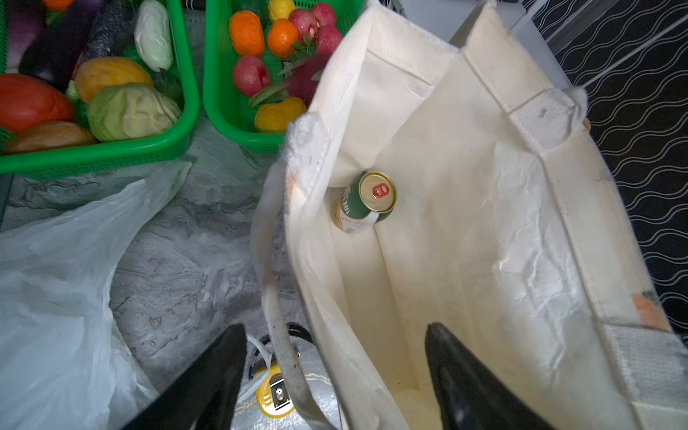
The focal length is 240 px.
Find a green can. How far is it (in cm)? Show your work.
Pixel: (366, 202)
Endpoints: (346, 187), (382, 219)
Size in the image = sqrt((382 - 346)**2 + (219 - 187)**2) = 48 px
Physical size ~ 6.1 cm
Depth = focal length * physical size / size in the image = 240 * 6.1 / 48 = 30.5 cm
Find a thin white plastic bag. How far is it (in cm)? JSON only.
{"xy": [72, 378], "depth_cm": 24.0}
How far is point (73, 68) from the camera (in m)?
0.338
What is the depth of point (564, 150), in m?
0.175
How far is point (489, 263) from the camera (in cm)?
21.2
